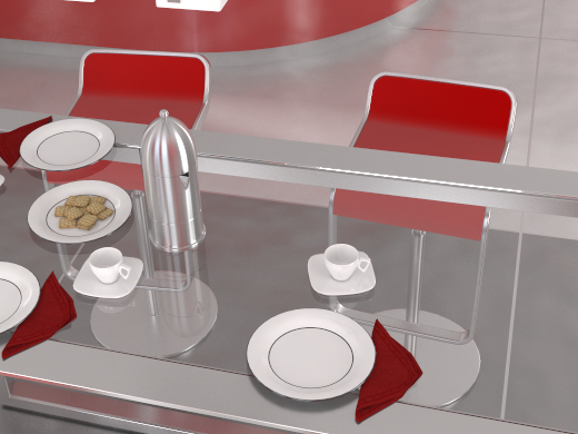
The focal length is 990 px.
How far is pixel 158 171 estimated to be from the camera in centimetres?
179

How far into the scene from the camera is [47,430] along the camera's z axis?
284 cm

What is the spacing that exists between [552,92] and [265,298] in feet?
9.30

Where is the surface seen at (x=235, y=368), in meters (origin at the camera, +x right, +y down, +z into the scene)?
(-0.09, 0.25, 1.65)

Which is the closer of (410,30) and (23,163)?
(23,163)

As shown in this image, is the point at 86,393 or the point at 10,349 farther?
the point at 86,393

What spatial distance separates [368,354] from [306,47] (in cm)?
310

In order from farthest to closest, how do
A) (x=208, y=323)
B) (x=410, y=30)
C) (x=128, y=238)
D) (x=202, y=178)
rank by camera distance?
(x=410, y=30) → (x=202, y=178) → (x=128, y=238) → (x=208, y=323)

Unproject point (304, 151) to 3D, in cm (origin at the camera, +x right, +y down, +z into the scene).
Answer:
(3, -14, 217)

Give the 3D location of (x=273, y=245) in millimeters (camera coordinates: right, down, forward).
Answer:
(-30, 55, 1909)

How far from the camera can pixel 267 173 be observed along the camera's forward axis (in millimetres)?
2104

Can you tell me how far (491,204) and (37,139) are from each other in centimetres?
101

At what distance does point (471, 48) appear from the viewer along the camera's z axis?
15.2 feet

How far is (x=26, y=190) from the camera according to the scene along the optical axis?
2072 mm

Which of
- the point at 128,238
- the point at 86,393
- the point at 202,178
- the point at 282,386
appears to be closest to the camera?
the point at 282,386

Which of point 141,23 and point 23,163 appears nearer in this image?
point 23,163

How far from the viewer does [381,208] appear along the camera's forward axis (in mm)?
1995

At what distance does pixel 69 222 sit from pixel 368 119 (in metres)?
1.06

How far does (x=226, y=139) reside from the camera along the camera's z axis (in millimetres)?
2214

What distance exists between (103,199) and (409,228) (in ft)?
2.06

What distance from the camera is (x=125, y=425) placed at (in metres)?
2.82

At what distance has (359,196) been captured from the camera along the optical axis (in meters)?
2.03

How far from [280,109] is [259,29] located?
43 centimetres
